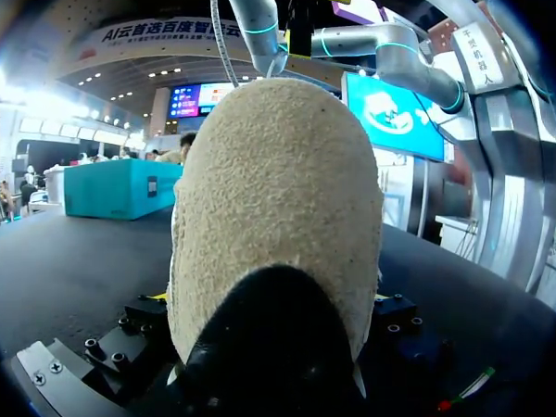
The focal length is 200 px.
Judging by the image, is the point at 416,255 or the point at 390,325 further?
the point at 416,255

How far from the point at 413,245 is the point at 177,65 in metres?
8.279

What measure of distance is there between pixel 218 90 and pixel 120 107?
410.7 cm

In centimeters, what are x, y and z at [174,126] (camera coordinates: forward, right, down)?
(618.0, -384.9, -311.4)

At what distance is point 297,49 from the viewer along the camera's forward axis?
0.138 meters

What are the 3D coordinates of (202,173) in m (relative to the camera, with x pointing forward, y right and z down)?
(0.046, -0.019, -0.009)

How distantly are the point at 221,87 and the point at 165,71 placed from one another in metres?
2.483

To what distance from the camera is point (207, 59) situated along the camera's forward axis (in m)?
5.353

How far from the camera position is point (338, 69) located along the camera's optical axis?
225.24 inches

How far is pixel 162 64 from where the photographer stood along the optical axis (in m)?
4.773

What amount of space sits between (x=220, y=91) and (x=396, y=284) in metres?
8.460

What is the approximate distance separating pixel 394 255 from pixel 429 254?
8.0cm

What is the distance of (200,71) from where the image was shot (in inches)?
229.01

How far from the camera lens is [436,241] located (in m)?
1.592

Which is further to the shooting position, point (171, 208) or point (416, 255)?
point (171, 208)

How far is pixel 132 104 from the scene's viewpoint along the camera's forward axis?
5159mm

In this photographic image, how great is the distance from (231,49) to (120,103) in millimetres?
4702

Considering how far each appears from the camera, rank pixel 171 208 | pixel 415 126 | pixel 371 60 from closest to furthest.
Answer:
pixel 171 208
pixel 415 126
pixel 371 60

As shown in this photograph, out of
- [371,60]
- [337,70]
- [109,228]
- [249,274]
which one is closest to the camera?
[249,274]

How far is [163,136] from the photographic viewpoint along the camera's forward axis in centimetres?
594.2

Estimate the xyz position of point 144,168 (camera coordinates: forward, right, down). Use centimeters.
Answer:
(39.0, -32.4, -10.0)

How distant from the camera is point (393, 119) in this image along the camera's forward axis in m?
1.359

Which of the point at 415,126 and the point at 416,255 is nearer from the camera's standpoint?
the point at 416,255
